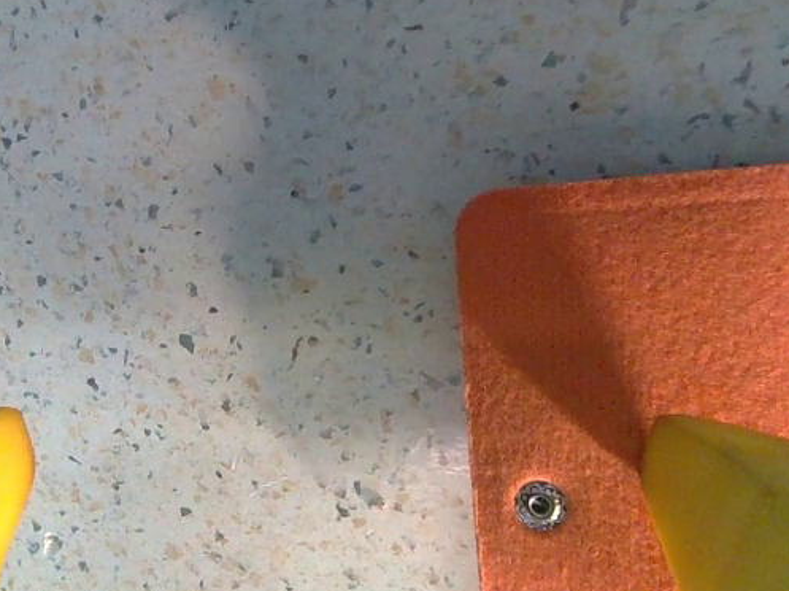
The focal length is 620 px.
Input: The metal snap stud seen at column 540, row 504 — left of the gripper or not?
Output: No
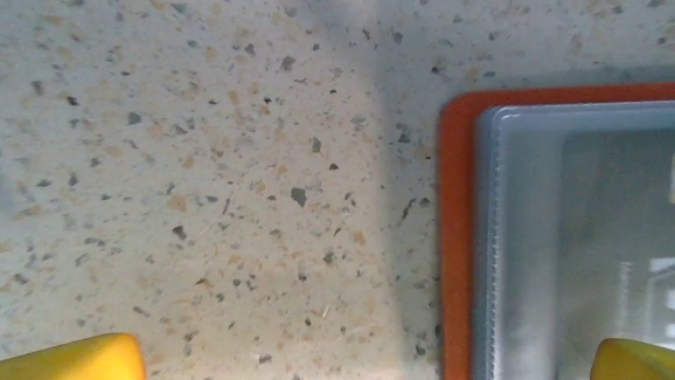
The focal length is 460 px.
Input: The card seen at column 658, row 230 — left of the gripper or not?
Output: No
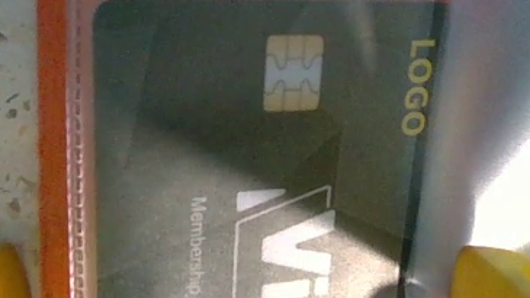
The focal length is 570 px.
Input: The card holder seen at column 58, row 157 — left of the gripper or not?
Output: Yes
